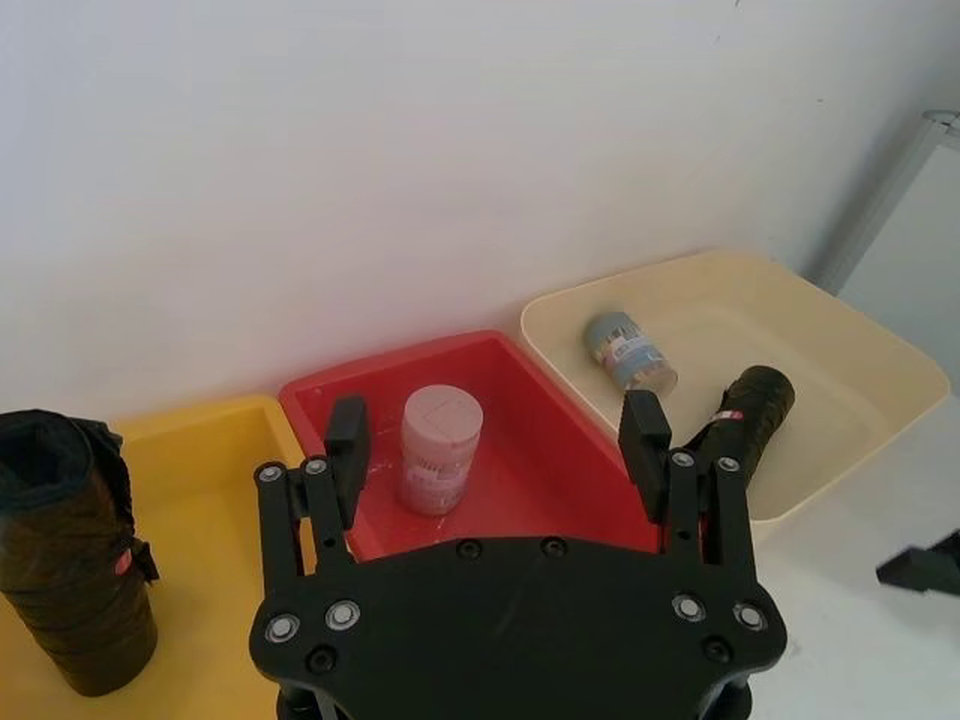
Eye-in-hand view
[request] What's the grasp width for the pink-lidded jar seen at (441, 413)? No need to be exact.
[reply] 5 centimetres
